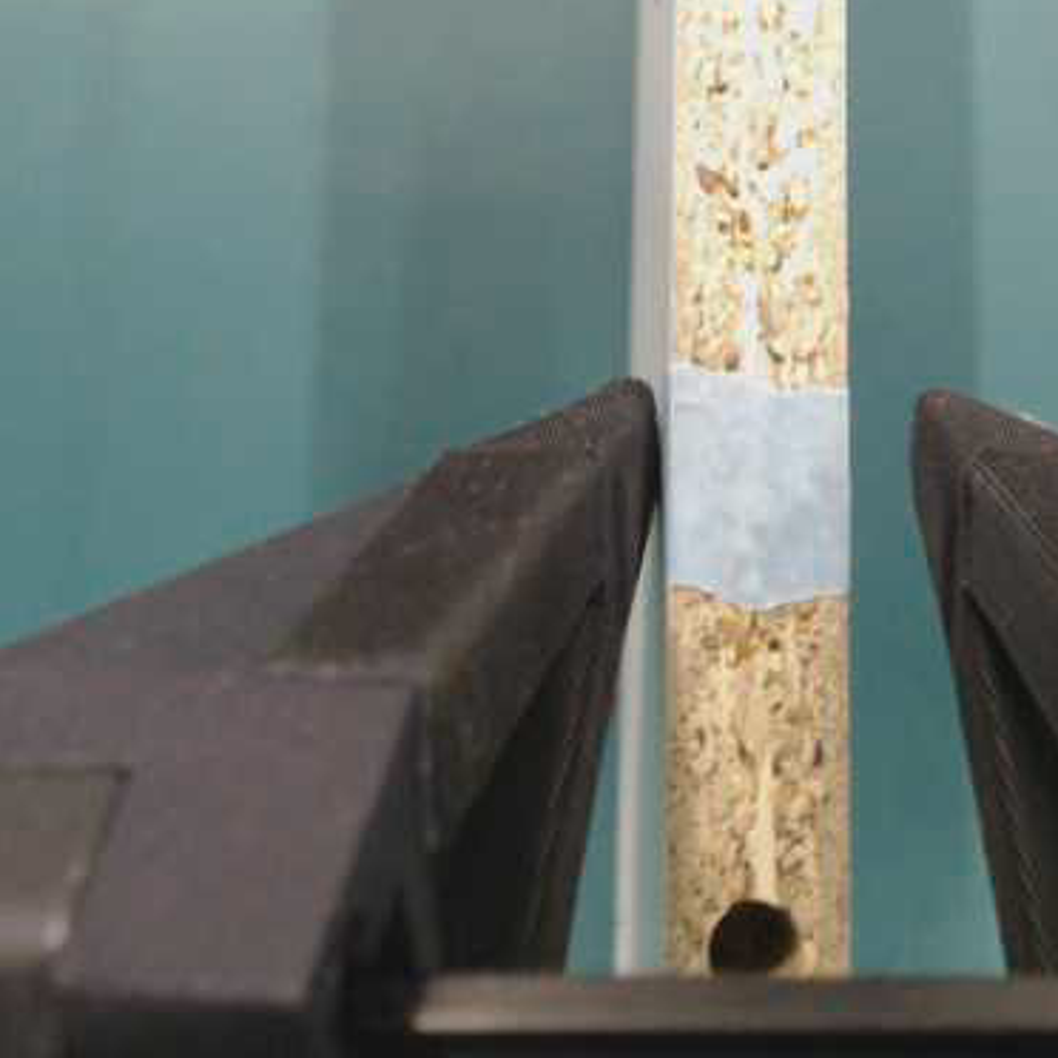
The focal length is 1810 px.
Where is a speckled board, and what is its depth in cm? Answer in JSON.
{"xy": [757, 120], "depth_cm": 16.6}
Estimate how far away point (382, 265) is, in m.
0.199
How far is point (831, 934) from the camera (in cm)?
14.2
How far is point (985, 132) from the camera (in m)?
0.204
